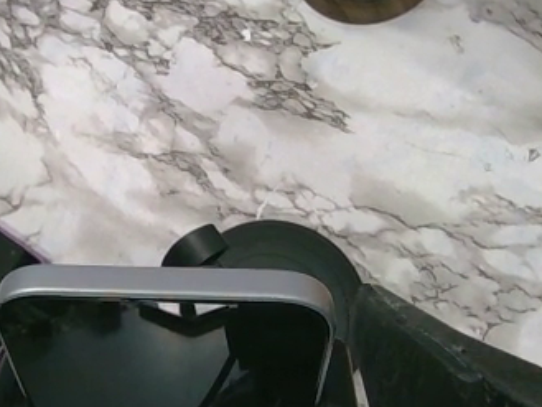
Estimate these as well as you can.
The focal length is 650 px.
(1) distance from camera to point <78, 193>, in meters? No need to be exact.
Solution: It's roughly 0.41 m from the lens.
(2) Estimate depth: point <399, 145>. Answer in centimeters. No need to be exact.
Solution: Close to 40 cm.
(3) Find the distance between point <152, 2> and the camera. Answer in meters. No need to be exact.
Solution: Maybe 0.43 m.
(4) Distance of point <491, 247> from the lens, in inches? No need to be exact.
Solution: About 15 in from the camera.
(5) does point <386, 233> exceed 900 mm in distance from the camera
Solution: nope
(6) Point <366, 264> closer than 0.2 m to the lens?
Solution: nope
